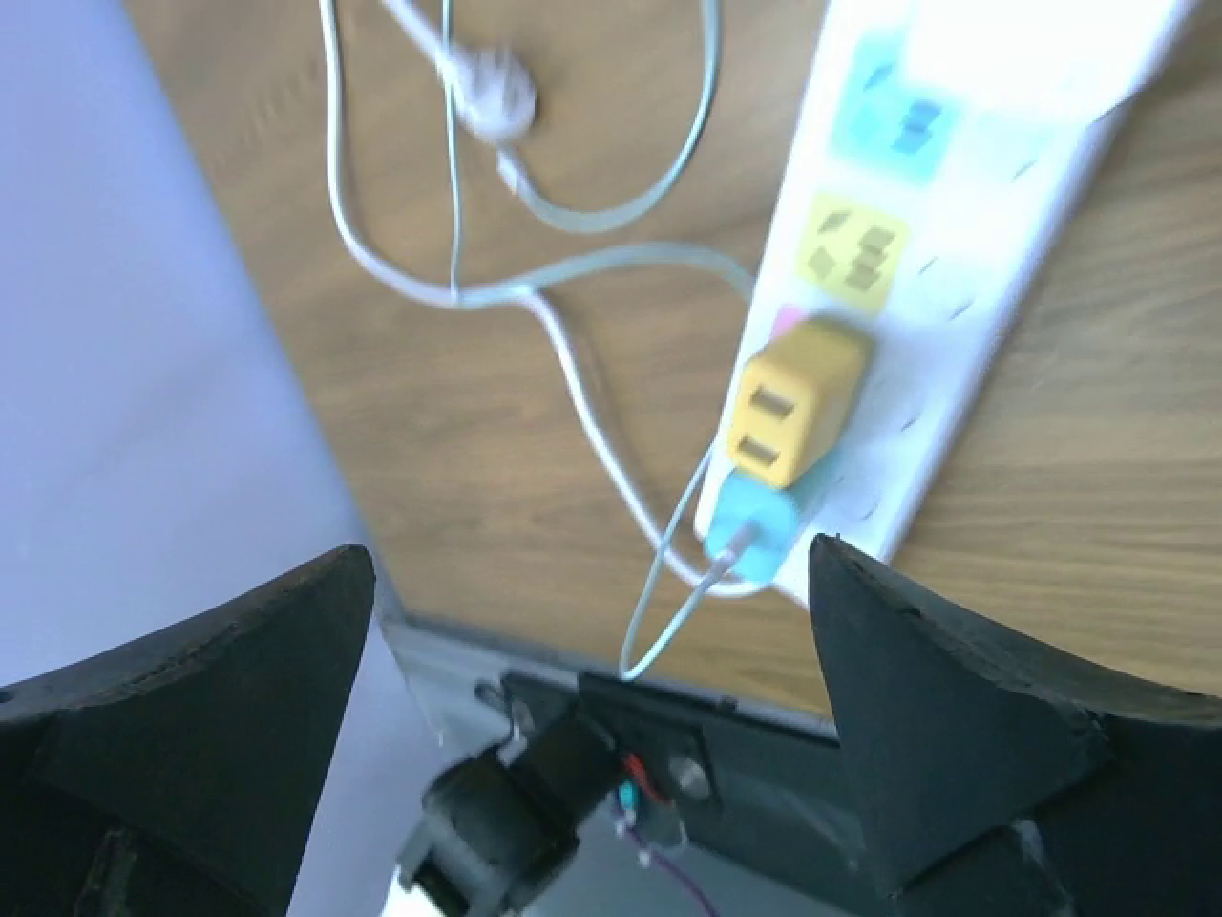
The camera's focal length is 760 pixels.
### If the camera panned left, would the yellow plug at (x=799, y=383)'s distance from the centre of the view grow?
Yes

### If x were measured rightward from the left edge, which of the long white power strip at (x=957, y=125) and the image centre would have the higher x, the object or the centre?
The object

